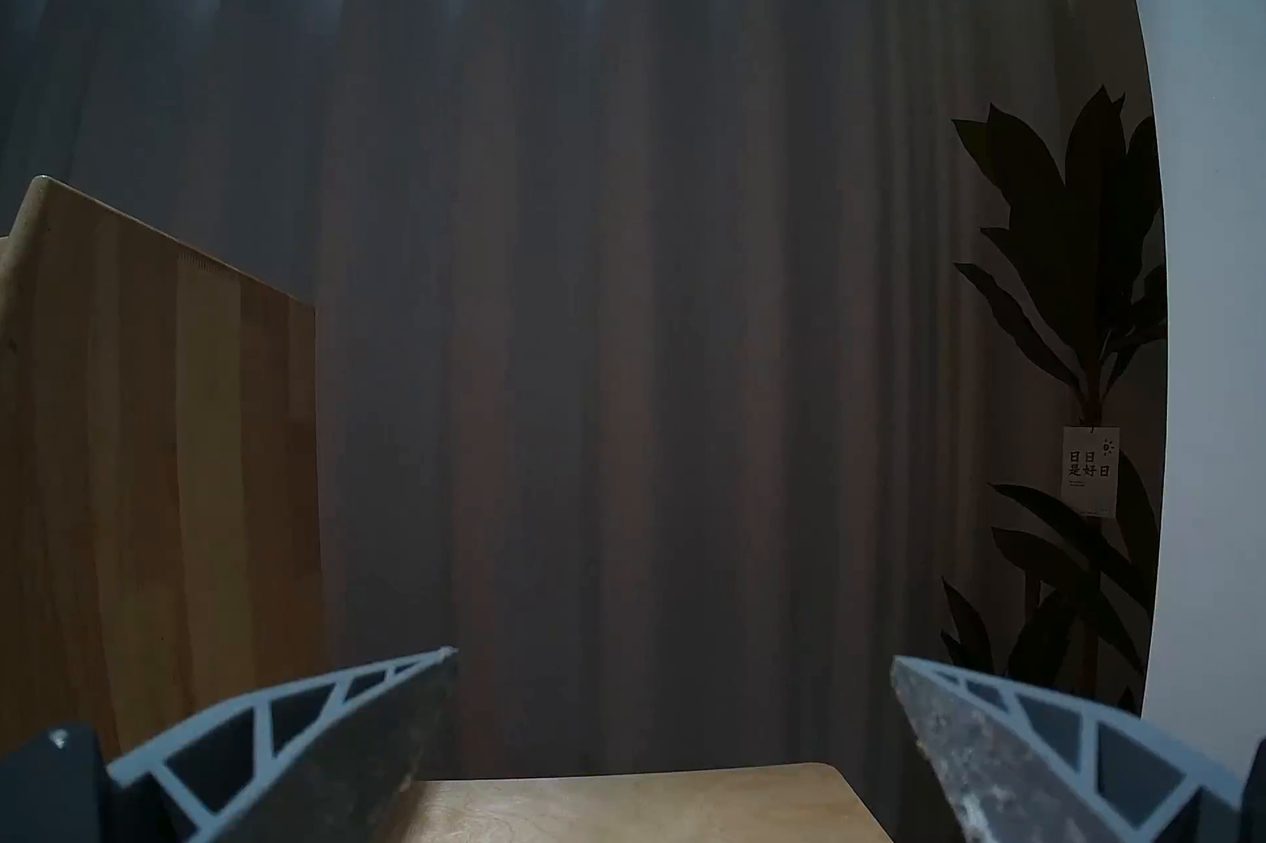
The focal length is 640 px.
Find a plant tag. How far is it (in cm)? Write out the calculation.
Location: (1086, 446)
Edges: (1087, 516), (1092, 427)
Size in the image = √((1092 − 1087)² + (516 − 427)²) = 89 px
True size ≈ 12.5 cm
Distance = focal length × true size / size in the image = 640 × 12.5 / 89 = 89.9 cm
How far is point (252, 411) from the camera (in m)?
0.398
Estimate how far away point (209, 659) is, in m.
0.339
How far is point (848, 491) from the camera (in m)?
1.087
